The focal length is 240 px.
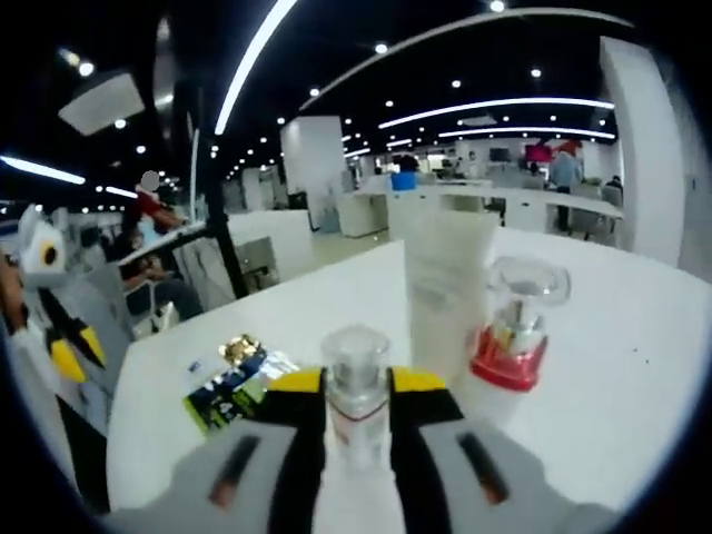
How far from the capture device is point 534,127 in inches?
127.10

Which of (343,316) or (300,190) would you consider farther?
(300,190)

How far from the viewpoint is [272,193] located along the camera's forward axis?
15.518ft

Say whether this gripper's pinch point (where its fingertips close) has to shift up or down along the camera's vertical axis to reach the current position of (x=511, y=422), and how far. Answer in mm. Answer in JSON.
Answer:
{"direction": "down", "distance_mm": 95}

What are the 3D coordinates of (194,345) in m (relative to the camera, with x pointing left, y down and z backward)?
(0.289, 0.143, -0.319)

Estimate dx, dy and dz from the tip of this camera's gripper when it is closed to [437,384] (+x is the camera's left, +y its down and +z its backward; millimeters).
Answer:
(-24, -3, 40)

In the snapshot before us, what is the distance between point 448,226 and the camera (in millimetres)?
103

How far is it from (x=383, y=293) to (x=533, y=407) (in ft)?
1.11

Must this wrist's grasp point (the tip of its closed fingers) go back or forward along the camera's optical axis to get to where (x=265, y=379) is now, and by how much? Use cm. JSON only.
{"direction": "forward", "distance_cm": 12.1}

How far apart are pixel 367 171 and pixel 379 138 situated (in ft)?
2.99

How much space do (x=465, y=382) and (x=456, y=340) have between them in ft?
0.07

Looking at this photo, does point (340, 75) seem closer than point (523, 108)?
Yes

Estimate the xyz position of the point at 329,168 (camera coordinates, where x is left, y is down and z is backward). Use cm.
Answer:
(51.8, -178.4, -406.1)

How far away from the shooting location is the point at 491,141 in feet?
13.30

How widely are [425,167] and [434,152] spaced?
48.6 centimetres

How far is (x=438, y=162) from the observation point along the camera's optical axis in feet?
15.42

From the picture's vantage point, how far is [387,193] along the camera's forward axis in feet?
9.06

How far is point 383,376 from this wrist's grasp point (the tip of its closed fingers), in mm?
29

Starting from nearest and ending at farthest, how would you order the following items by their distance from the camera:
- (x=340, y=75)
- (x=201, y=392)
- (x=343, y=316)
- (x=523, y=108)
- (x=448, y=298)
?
(x=448, y=298) < (x=201, y=392) < (x=343, y=316) < (x=340, y=75) < (x=523, y=108)

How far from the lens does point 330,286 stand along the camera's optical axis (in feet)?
1.66

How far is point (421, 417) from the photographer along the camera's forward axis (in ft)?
0.22

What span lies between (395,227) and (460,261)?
9.248ft

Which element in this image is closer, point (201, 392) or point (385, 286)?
point (201, 392)

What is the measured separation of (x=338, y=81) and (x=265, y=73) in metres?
1.11

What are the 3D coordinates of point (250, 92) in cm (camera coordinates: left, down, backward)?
(164.0, -263.7, -257.8)

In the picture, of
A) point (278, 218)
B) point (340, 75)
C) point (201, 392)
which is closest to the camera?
point (201, 392)

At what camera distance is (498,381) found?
3.14 inches
